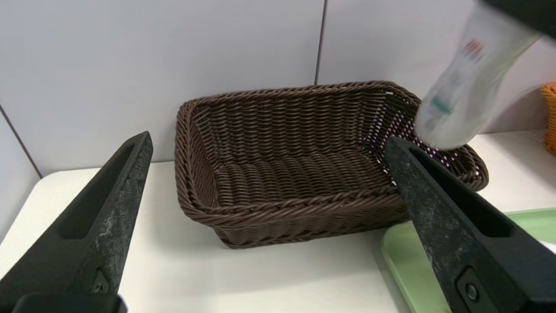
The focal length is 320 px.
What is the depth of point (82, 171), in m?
0.461
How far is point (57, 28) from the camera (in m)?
0.346
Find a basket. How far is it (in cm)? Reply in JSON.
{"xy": [273, 170], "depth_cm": 43.5}
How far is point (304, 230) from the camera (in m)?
0.345
